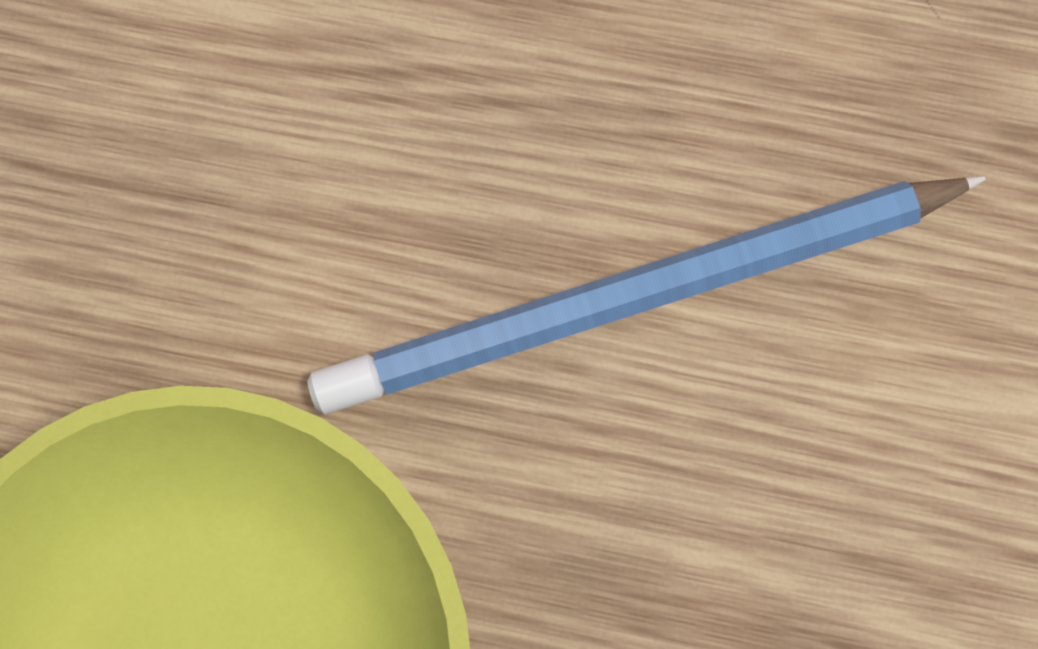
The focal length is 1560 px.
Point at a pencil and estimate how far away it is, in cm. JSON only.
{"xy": [630, 292], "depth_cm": 25.6}
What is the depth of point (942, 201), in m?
0.257
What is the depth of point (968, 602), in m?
0.253
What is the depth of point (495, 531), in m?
0.259
